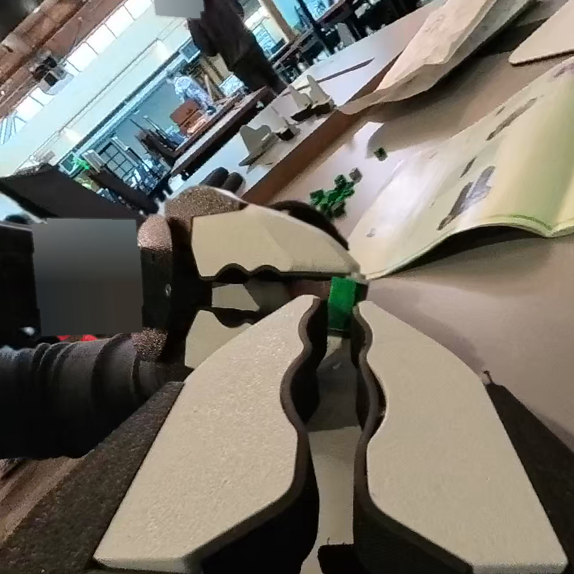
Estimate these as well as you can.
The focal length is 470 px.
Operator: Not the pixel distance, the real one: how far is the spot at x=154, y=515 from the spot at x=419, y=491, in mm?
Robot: 40 millimeters
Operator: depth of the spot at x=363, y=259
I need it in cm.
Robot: 35.8 centimeters
